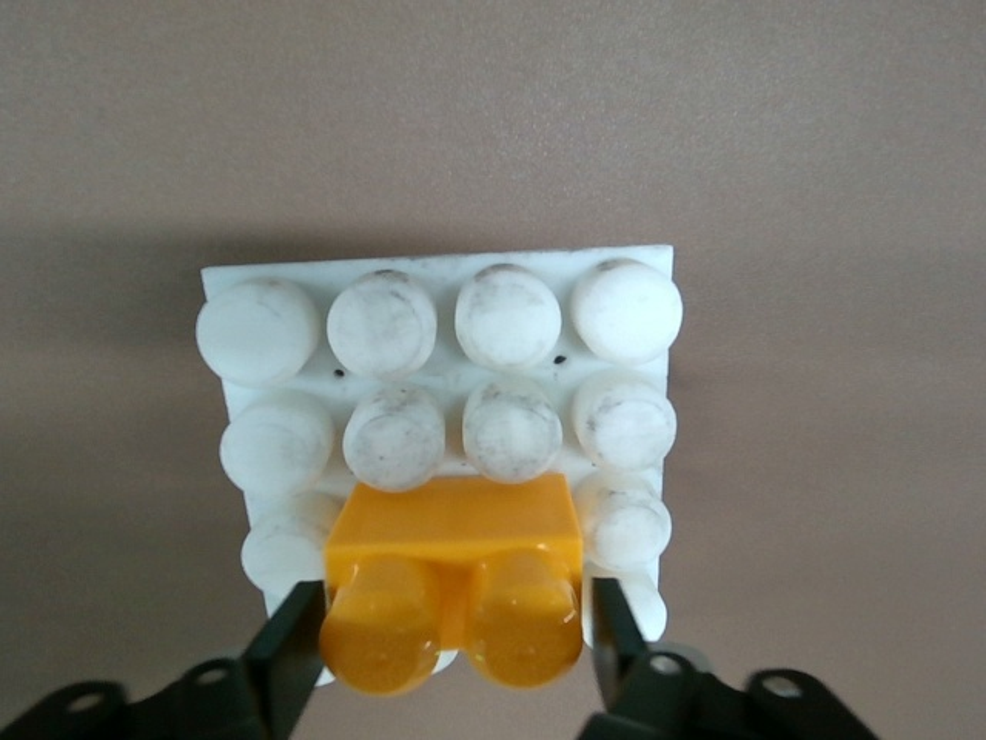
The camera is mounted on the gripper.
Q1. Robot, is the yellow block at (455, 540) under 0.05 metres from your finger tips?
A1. Yep.

